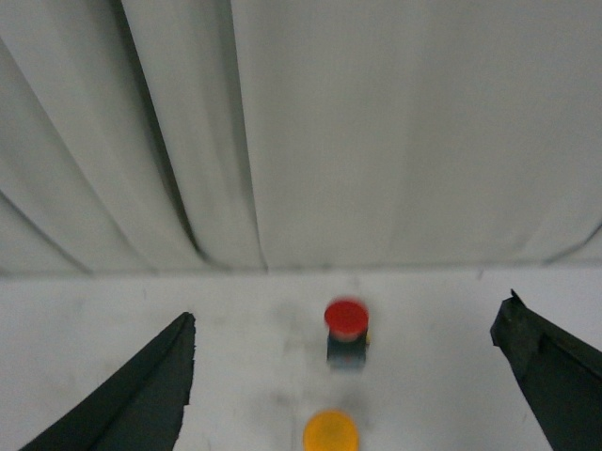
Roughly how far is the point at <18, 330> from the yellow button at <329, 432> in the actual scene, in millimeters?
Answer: 386 millimeters
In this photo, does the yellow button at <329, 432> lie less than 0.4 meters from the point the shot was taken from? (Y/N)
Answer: Y
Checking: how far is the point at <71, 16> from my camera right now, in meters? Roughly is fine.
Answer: 0.23 meters
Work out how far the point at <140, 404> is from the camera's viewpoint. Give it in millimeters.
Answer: 72 millimeters
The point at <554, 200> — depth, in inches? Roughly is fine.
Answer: 13 inches
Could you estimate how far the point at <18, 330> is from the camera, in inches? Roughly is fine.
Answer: 17 inches
